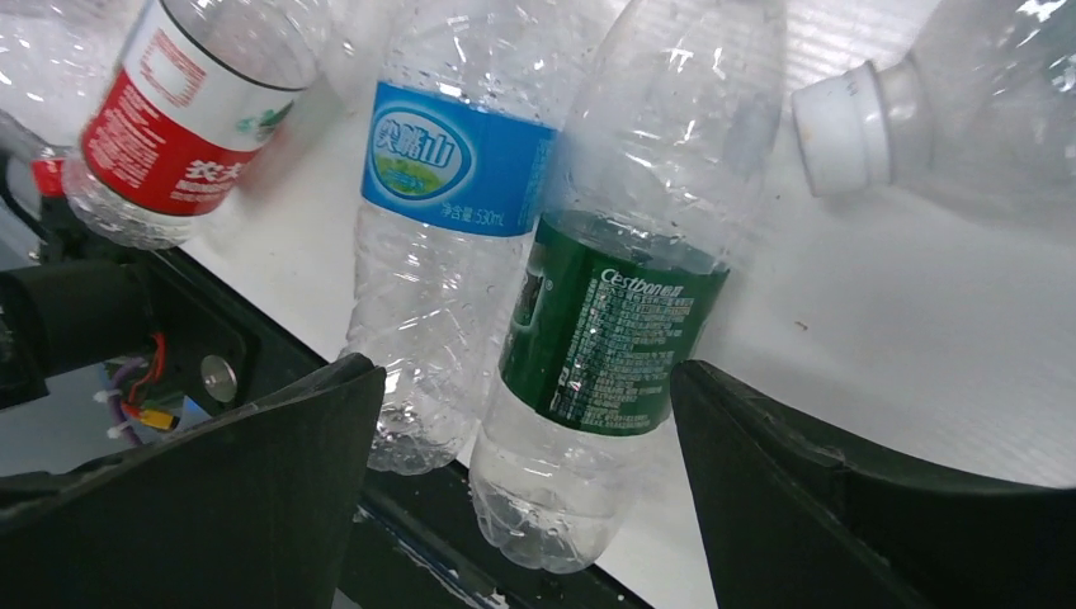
Which edge of the image, left or right, should be trimmed inward to remove the blue-and-white label at column 457, row 157 while keeping the bottle at column 670, row 130?
(a) right
(b) left
(b)
If a bug swapped left and right in a detector, which object would it wrongly call the left one, the blue-and-white label at column 457, row 157 or the bottle at column 670, row 130?
(a) the bottle
(b) the blue-and-white label
(a)
